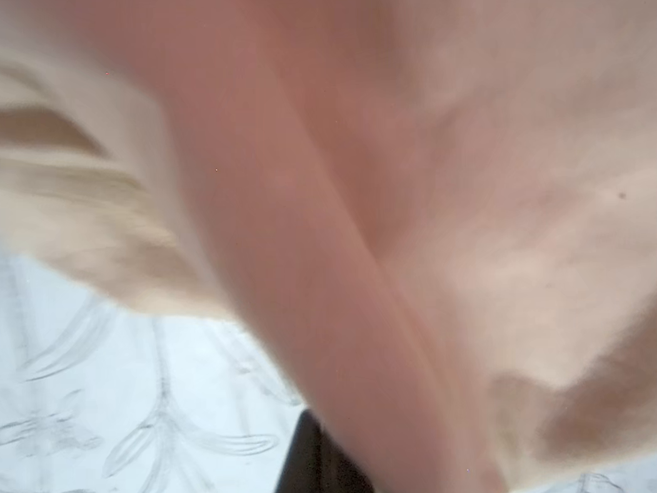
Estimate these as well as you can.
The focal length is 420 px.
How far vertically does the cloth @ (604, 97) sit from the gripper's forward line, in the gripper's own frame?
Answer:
Up 6 cm
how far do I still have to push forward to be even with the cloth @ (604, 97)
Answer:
3 cm
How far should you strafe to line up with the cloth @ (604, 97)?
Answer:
Right 6 cm
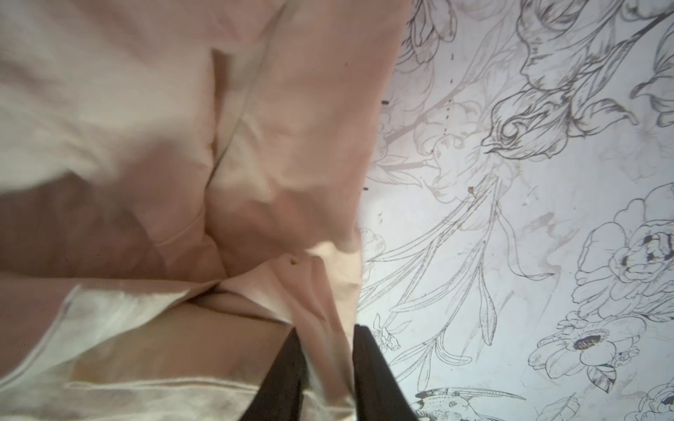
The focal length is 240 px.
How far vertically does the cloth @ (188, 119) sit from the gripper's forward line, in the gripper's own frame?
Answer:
Up 7 cm
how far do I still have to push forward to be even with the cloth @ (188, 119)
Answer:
4 cm
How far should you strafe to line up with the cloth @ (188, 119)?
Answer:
Left 6 cm
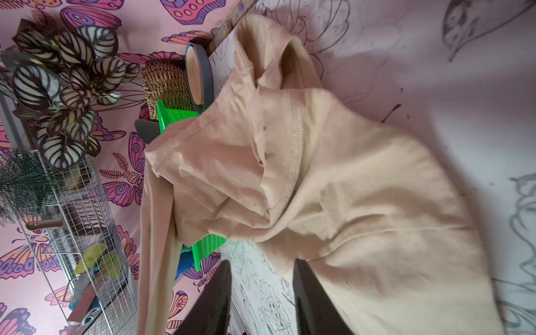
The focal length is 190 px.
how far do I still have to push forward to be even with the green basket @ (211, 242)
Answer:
27 cm
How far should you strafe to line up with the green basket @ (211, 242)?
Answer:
Left 13 cm
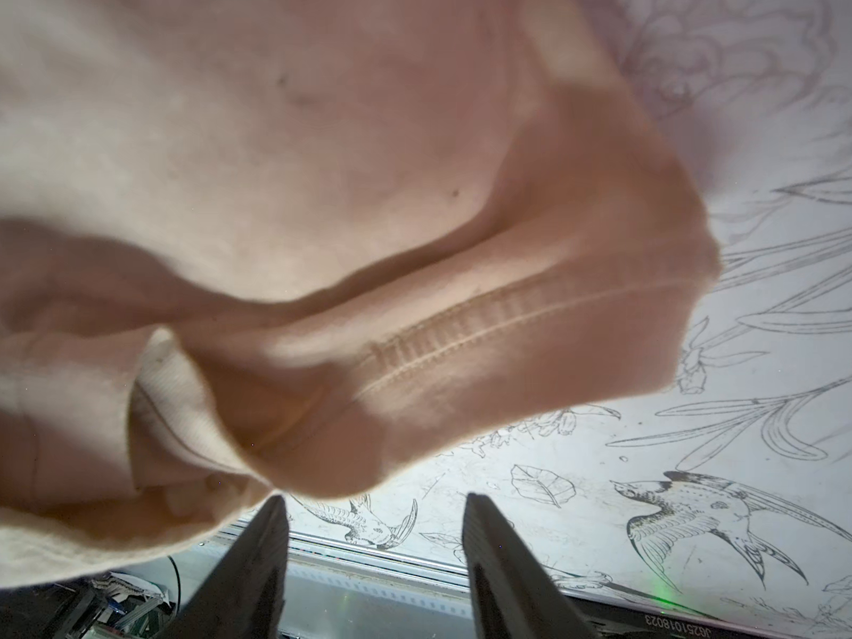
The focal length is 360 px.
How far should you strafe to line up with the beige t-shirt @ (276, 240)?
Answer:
Left 2 cm
